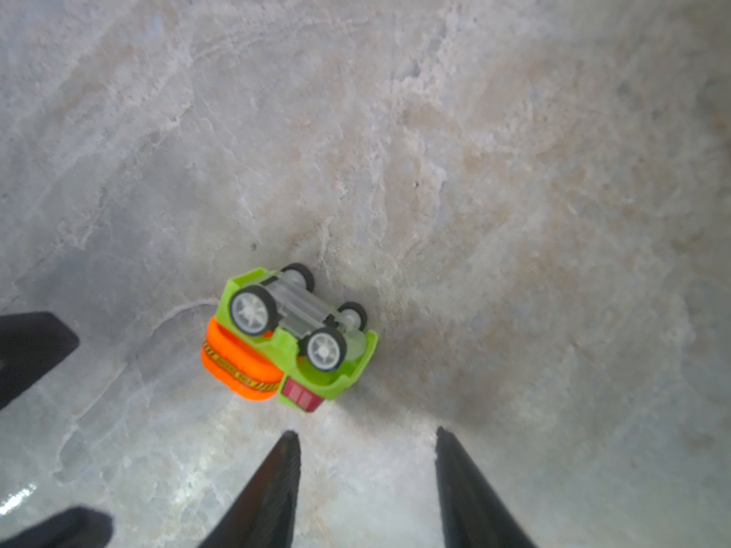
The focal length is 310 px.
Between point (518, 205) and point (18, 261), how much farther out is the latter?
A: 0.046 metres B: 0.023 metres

A

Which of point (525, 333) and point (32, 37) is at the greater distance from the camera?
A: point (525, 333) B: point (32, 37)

B

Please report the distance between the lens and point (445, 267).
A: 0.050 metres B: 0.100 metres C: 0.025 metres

B

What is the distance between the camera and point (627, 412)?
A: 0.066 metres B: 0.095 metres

B

